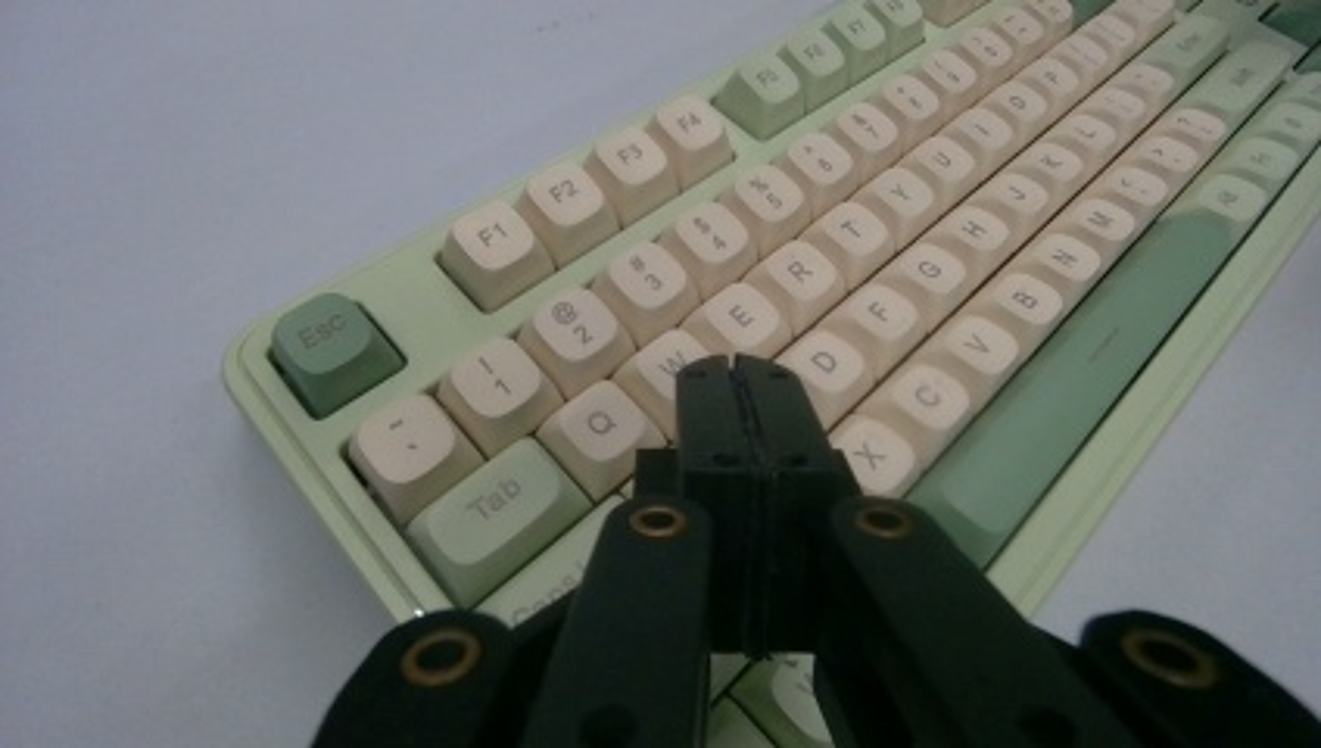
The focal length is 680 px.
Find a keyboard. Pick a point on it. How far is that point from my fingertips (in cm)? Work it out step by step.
Where the fingertips would meet: at (722, 413), depth ≈ 11.2 cm
Keyboard: at (970, 207), depth ≈ 16.3 cm
Forward = object depth − fingertip depth = 16.3 − 11.2 = 5.1 cm
Right of the fingertips ≈ 6.5 cm
Down from the fingertips ≈ -4.7 cm
Distance = √(forward² + right² + down²) = √(5.1² + 6.5² + (-4.7)²) = 9.5 cm
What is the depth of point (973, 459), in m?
0.128
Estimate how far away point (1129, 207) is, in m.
0.169
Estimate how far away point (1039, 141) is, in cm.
18.3
